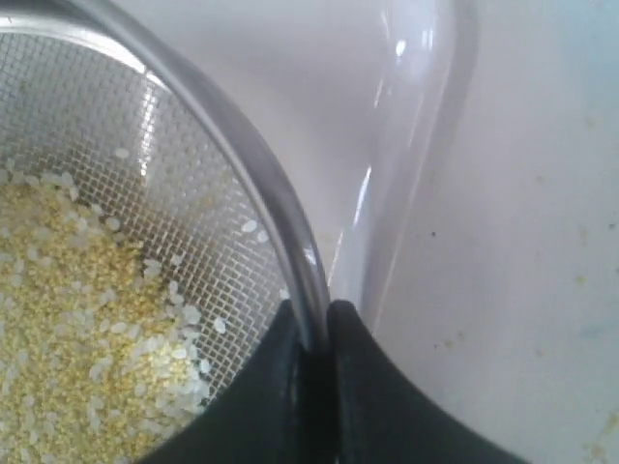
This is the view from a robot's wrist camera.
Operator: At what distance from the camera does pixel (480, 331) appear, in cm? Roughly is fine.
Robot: 15 centimeters
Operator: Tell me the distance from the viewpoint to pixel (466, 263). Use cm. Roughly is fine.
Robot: 15 centimeters
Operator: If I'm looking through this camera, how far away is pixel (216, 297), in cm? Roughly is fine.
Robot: 14 centimeters
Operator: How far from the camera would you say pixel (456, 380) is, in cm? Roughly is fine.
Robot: 16 centimeters
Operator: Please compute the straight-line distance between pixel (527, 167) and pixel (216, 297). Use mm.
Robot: 99 millimeters
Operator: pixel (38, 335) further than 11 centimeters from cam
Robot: yep
